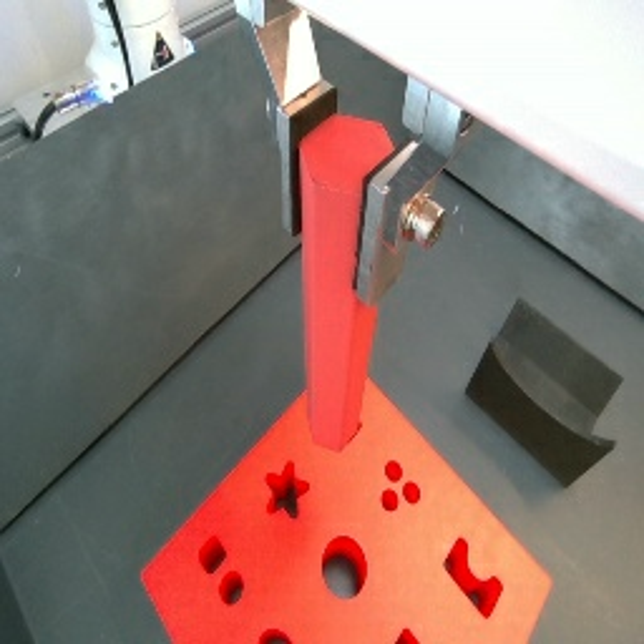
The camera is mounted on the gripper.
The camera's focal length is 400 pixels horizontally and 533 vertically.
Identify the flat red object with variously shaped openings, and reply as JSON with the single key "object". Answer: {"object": "shape-sorting board"}
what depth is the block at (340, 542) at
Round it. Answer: about 33 centimetres
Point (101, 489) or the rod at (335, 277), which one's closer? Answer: the rod at (335, 277)
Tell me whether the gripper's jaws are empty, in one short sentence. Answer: No, the jaws are holding something.
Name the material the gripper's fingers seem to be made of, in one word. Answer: Metal
